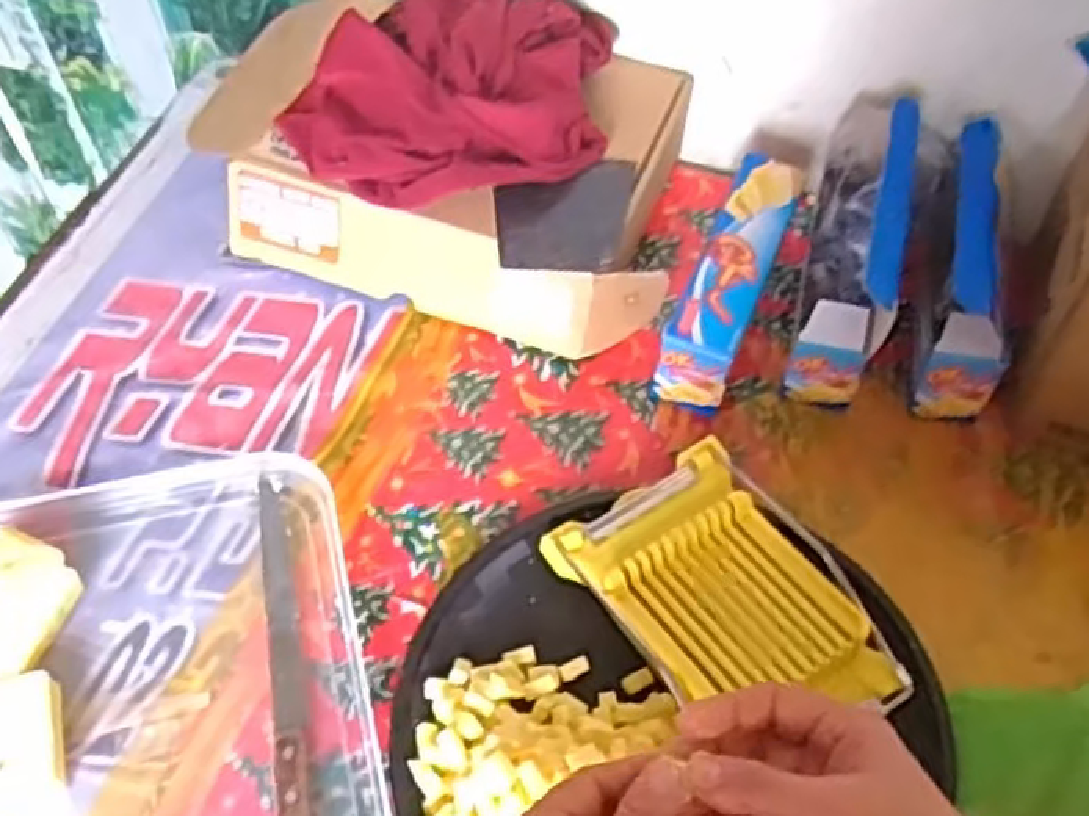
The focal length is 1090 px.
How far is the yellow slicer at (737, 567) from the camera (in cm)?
62.1
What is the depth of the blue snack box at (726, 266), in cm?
73.4
